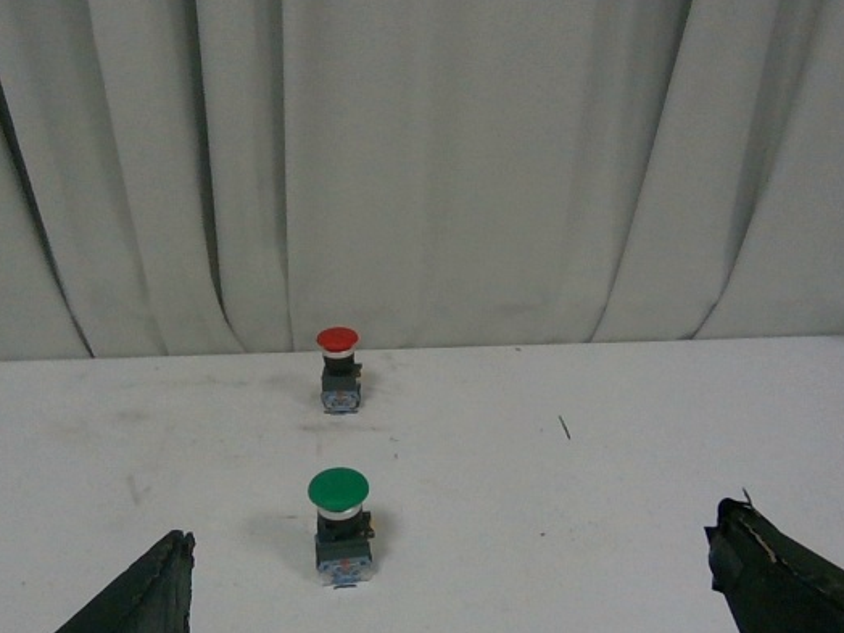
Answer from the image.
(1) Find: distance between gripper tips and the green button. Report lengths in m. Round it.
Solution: ~0.30 m
